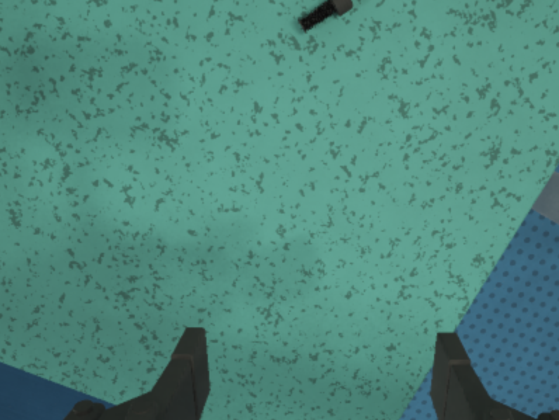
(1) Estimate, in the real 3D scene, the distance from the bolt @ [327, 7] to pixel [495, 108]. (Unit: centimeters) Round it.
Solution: 13 cm
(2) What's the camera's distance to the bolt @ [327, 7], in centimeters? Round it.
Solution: 29 cm
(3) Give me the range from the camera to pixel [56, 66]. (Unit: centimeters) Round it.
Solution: 33 cm
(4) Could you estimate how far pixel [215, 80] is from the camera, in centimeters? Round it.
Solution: 32 cm
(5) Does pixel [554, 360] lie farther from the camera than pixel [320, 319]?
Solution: yes
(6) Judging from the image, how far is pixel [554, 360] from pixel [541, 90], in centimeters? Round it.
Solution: 130 cm
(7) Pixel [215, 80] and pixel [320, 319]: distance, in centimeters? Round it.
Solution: 19 cm
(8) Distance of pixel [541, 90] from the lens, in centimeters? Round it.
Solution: 30 cm
